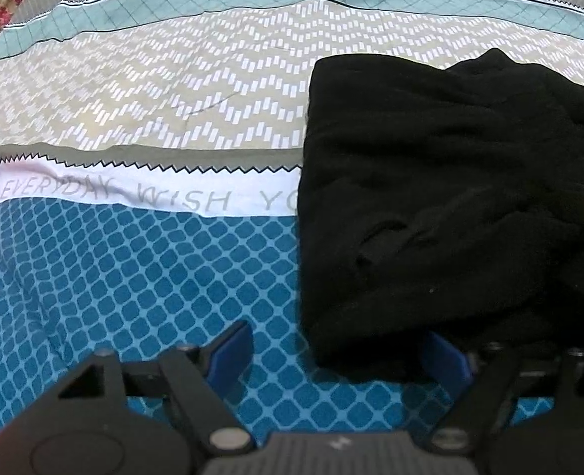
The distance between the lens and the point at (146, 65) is 334 mm.
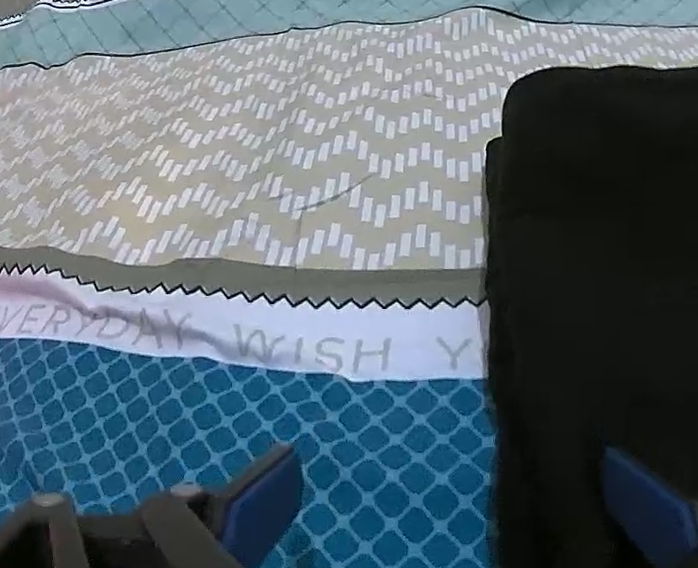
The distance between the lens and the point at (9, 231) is 328 mm.
